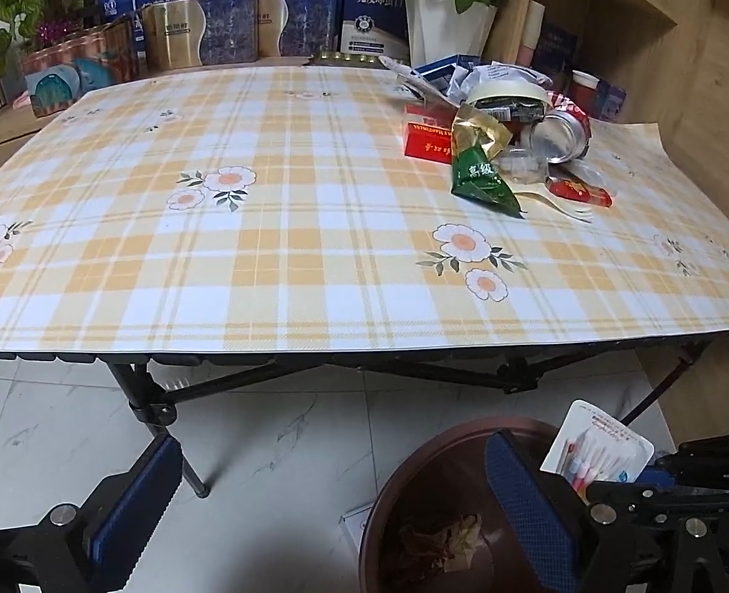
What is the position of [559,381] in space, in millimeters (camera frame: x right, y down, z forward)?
(456, 187, 796)

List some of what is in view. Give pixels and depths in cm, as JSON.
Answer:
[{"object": "checked table", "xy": [272, 260], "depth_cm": 20.8}, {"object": "red box", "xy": [428, 141], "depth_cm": 31.3}, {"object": "green wrapper", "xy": [481, 179], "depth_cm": 27.3}, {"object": "crushed can", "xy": [565, 135], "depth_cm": 30.4}]

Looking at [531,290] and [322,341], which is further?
[531,290]

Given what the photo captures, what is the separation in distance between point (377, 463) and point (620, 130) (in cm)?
87.7

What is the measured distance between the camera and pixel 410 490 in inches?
12.15

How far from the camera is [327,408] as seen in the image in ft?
2.226

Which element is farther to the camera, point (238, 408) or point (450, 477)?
point (238, 408)

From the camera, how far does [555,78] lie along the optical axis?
686 mm

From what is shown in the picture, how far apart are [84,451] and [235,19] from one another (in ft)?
2.928

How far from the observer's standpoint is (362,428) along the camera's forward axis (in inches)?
26.08

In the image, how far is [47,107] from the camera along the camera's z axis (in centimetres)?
48.5

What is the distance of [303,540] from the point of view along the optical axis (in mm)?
509

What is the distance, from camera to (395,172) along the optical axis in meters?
0.298

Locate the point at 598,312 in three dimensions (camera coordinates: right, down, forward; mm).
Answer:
(154, 7, 219)

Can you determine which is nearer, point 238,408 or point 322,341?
point 322,341

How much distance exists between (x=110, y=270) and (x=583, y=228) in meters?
0.354

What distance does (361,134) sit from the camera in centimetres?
34.8

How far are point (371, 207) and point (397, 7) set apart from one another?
0.764 meters
